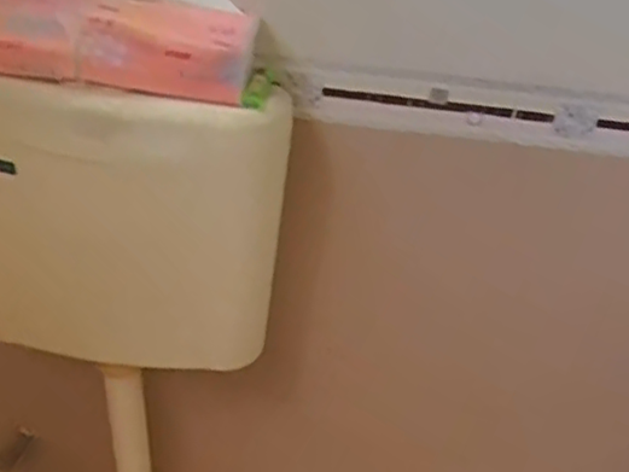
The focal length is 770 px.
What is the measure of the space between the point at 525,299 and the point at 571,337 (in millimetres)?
113

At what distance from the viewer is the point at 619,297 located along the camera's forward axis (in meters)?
1.088

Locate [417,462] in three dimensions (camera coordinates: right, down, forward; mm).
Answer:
(167, 370, 1249)

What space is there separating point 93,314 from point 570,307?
660 millimetres

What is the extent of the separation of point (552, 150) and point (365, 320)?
0.368m

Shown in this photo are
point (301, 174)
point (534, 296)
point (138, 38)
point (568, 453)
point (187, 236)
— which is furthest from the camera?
point (568, 453)

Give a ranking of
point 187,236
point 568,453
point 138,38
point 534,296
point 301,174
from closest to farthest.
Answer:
point 138,38 < point 187,236 < point 301,174 < point 534,296 < point 568,453

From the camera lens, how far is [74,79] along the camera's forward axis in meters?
0.772

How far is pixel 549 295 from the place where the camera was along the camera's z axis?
1098 mm

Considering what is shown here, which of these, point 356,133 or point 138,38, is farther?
point 356,133

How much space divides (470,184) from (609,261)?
25.1cm

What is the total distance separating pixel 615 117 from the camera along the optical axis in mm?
836

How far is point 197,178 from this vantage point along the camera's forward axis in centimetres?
80.2

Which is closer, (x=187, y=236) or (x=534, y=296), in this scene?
(x=187, y=236)

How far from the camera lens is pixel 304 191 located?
0.955 meters

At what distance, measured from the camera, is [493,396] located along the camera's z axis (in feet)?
4.010

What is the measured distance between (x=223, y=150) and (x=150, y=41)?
12.6 cm

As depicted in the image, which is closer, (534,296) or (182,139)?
(182,139)

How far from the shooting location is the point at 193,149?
78.4 cm

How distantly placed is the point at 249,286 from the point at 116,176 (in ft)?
0.643

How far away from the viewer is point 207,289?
88.7 cm

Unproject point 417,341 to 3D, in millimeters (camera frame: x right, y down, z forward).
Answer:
(152, 156, 1140)

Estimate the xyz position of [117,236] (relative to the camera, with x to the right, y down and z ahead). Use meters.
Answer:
(-0.213, 0.000, 0.844)
